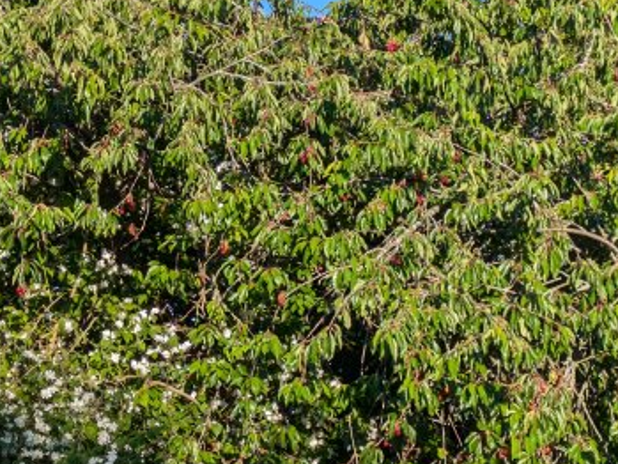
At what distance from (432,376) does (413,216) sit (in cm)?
121

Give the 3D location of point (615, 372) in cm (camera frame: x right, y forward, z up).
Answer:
(180, 792, -82)

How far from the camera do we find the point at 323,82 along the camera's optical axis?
28.7 ft

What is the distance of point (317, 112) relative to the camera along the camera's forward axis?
29.2ft

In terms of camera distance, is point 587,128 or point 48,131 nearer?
point 587,128

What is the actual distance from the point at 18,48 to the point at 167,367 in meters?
2.39

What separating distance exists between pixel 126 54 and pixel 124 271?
179cm

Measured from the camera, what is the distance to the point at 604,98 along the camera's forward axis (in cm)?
844

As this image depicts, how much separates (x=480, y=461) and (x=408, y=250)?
1257 mm

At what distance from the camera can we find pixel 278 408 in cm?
943

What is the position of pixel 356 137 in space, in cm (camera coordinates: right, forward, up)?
(31, 897, 62)

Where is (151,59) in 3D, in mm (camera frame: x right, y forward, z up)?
(-1002, 8816, 1099)

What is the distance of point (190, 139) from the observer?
849cm

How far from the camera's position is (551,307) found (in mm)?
7353

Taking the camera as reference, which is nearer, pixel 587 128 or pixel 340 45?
pixel 587 128

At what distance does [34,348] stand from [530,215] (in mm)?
3896

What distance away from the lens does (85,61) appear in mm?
8789

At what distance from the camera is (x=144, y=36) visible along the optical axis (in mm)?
8973

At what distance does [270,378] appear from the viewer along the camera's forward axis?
887 centimetres

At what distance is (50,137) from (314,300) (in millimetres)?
2299
